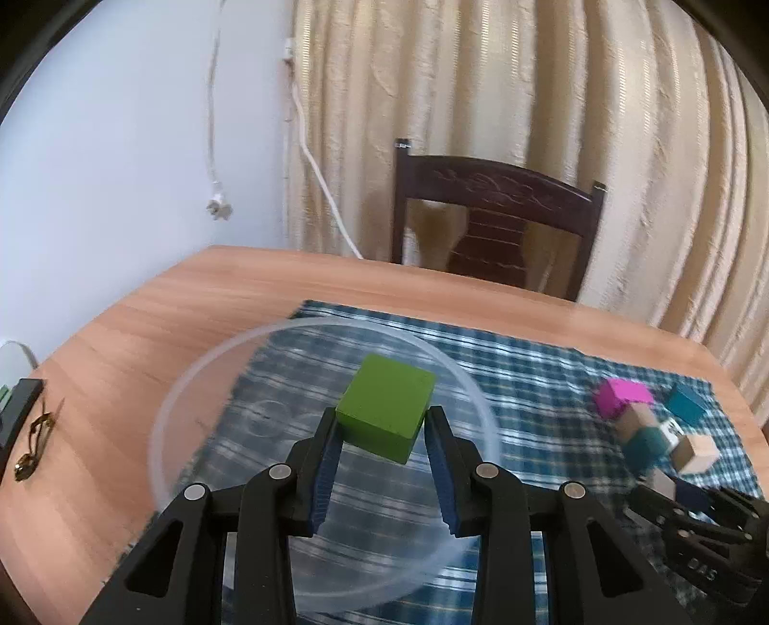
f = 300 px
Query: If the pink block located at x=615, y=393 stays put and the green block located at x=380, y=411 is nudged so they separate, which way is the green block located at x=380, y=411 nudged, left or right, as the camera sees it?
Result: left
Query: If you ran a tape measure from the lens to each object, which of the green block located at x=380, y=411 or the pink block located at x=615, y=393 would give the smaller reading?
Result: the green block
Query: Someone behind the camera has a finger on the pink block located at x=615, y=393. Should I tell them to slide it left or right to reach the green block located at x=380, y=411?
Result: left
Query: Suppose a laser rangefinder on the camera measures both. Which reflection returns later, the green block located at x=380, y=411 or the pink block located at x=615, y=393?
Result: the pink block
